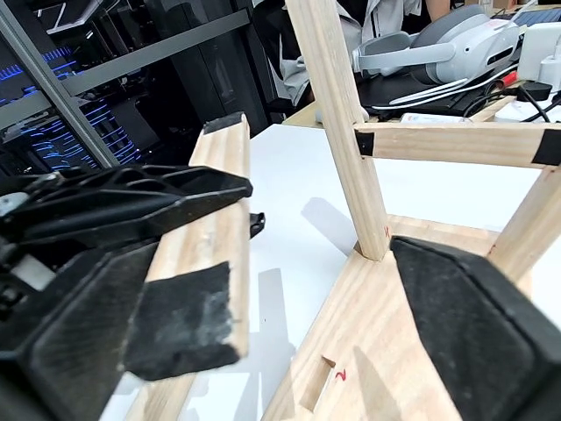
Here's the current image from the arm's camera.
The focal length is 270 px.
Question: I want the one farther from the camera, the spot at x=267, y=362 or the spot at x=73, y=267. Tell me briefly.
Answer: Looks like the spot at x=267, y=362.

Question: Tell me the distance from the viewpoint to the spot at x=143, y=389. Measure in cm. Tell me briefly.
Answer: Approximately 22.2 centimetres.

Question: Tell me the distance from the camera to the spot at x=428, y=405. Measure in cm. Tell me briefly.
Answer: It's about 16.3 centimetres away.

